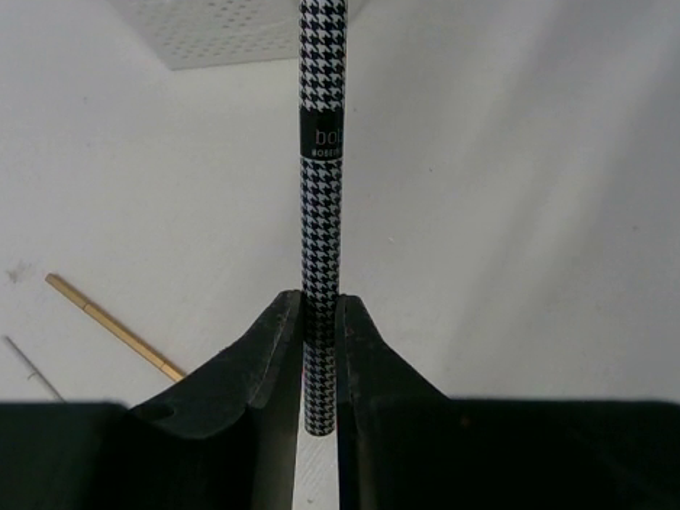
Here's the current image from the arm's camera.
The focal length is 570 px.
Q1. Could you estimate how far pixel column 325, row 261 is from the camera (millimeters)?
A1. About 135 mm

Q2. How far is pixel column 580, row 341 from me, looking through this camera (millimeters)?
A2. About 331 mm

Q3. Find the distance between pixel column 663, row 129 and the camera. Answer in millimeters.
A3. About 348 mm

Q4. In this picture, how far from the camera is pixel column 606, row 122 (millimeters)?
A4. About 355 mm

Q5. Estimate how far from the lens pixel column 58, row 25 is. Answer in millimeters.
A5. About 453 mm

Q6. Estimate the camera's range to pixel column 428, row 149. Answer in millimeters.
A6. About 373 mm

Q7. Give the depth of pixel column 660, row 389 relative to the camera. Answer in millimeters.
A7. About 318 mm

